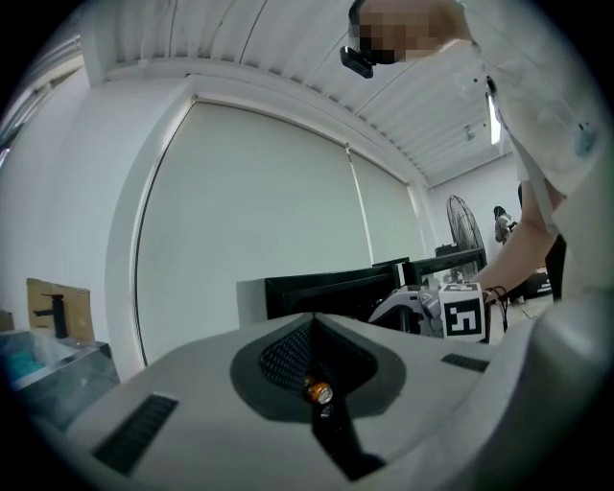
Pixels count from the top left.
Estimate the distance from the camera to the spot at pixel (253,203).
approximately 0.88 m
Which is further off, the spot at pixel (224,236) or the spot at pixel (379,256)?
the spot at pixel (379,256)
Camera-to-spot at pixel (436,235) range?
approximately 2.29 m
